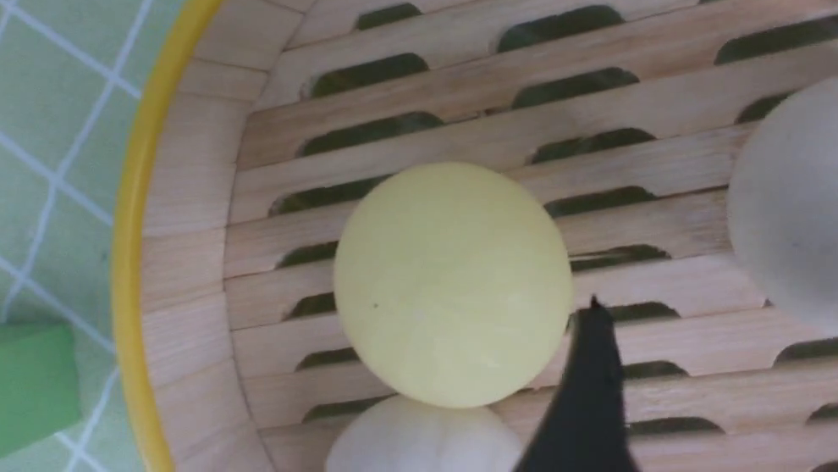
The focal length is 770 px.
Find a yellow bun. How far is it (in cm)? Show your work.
Position in the image: (452, 267)
Opposite edges: (409, 396), (495, 173)
Apparent span = √((495 − 409)² + (396 − 173)²) = 239 px
True span ≈ 5.2 cm
Distance = focal length × true span ÷ apparent span = 770 × 5.2 ÷ 239 = 16.8 cm
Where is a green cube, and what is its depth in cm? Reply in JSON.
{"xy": [8, 373], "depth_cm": 24.4}
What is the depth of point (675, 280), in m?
0.18
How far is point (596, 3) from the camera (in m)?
0.18
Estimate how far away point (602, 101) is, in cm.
18.4
